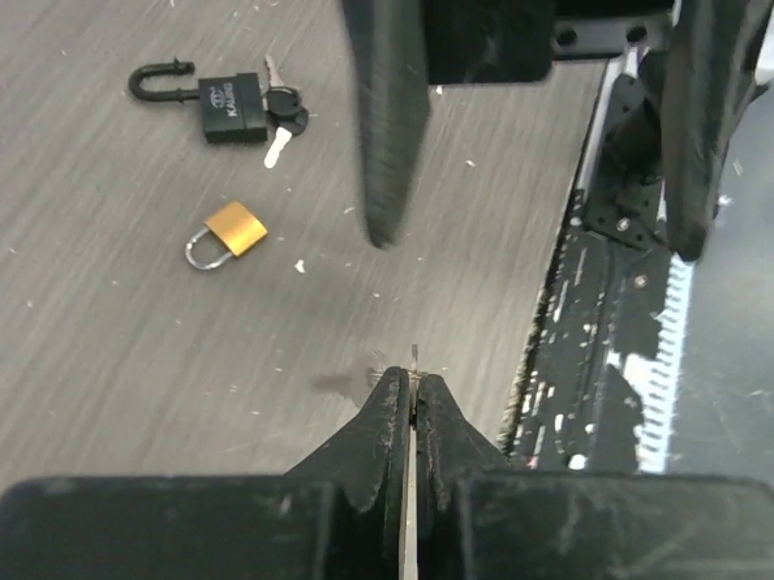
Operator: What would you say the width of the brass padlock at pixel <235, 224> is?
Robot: approx. 3.5 cm
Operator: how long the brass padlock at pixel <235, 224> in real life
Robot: approx. 5.8 cm
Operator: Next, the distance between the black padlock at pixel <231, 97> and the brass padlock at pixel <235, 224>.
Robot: approx. 10.8 cm
